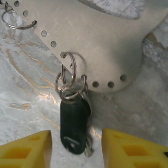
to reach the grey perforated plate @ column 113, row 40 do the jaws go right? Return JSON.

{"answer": true}

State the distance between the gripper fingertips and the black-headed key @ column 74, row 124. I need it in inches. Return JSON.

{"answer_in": 0.5}

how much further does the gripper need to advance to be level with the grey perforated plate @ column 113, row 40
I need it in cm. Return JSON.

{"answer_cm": 2.4}

